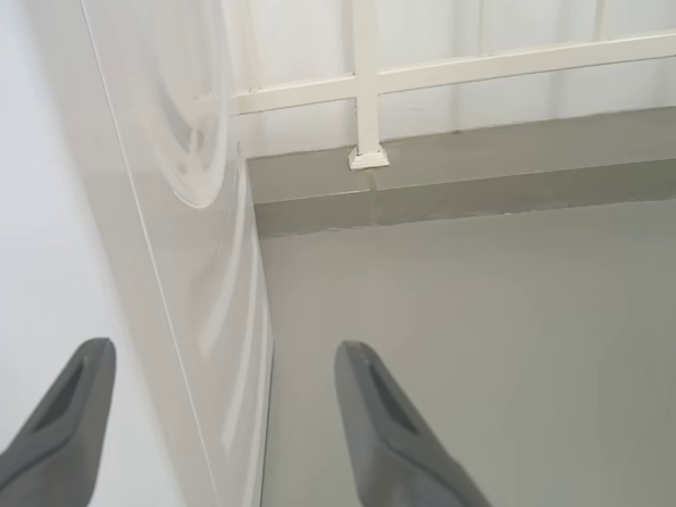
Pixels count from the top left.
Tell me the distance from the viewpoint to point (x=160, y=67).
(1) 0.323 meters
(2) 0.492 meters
1

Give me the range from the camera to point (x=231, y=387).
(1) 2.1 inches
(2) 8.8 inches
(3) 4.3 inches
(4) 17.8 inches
4

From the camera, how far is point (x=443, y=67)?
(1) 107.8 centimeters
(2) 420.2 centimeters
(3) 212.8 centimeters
1

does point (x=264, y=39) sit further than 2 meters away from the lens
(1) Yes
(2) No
2

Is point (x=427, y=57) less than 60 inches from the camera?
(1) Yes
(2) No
1

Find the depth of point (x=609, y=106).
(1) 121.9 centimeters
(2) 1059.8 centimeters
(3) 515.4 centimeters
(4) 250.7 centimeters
1

